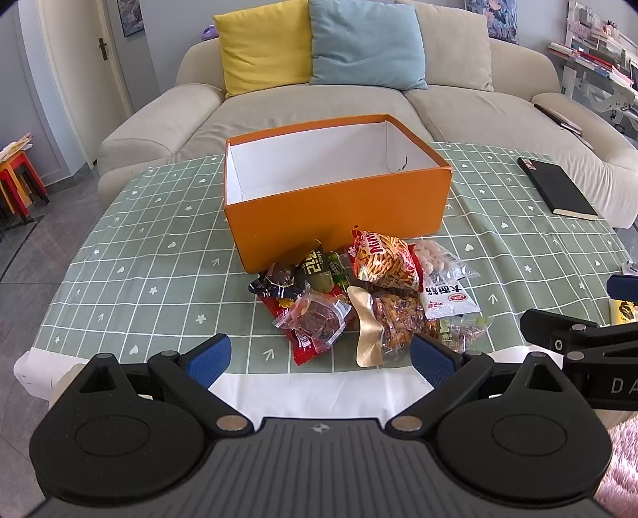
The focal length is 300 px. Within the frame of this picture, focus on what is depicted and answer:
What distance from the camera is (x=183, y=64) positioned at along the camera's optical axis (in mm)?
1051

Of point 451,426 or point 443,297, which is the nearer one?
point 451,426

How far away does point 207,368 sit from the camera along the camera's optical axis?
0.363 ft

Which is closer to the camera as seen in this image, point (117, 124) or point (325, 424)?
point (325, 424)

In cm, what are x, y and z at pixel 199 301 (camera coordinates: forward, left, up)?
(37.4, 16.1, -4.7)

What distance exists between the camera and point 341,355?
0.314m

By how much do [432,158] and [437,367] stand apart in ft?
1.180

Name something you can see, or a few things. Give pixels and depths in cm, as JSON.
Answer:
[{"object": "orange box", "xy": [339, 199], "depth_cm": 34.1}, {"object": "beige sofa", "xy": [459, 108], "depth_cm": 78.8}]

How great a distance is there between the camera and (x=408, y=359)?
0.990ft

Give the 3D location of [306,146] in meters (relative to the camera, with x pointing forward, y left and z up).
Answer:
(0.496, 0.025, 0.212)

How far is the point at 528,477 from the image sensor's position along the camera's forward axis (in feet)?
0.115

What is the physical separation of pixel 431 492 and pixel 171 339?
367mm

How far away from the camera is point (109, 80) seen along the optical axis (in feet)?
5.938

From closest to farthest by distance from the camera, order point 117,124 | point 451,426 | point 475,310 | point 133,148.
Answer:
point 451,426
point 475,310
point 133,148
point 117,124

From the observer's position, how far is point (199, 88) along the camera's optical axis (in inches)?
40.02

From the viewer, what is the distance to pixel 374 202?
0.357 m

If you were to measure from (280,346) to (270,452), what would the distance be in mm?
280

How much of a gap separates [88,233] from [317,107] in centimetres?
133.3
